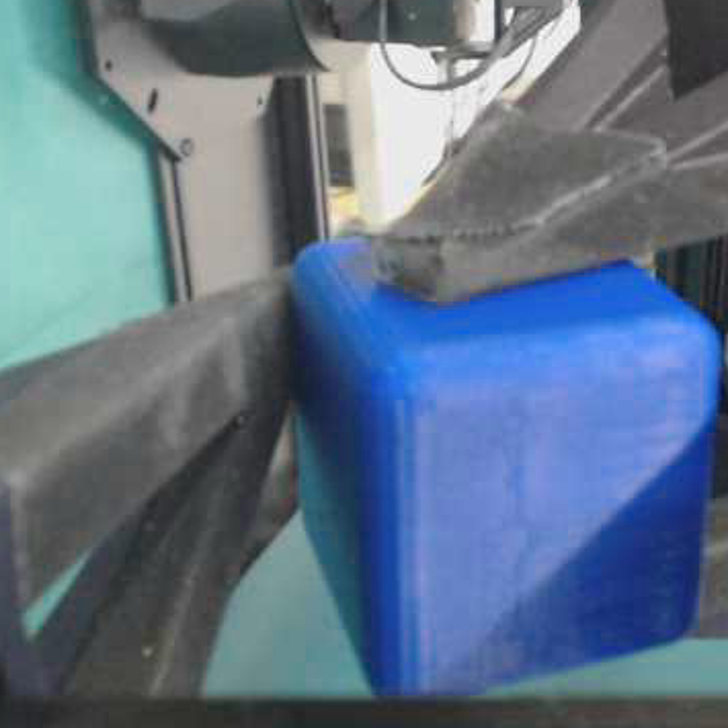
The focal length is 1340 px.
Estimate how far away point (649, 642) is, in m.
0.15
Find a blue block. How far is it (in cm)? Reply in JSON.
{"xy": [507, 450], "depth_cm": 13.2}
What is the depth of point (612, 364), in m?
0.14
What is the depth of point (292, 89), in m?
0.70
